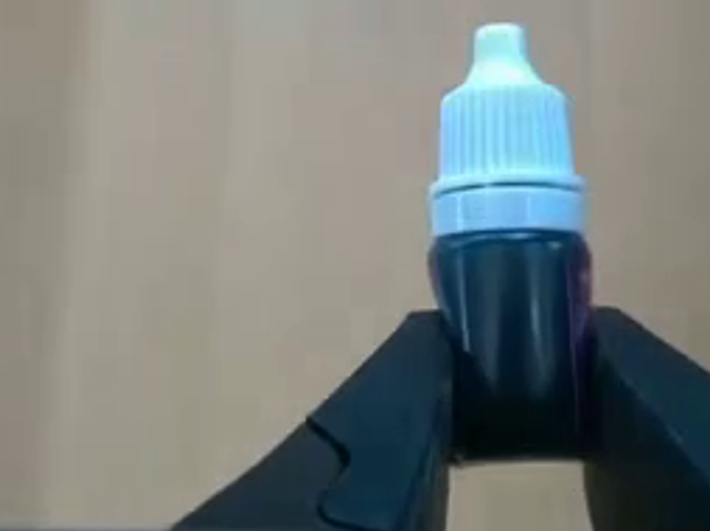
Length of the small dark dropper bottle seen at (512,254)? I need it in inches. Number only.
1.9
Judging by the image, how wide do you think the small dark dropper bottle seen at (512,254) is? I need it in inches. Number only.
0.6
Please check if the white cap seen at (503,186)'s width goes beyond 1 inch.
no
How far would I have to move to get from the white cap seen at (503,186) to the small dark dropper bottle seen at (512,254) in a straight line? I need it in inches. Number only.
0.3
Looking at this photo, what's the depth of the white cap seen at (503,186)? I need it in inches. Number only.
3.8
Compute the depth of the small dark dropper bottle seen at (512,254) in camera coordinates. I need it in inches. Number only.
3.7
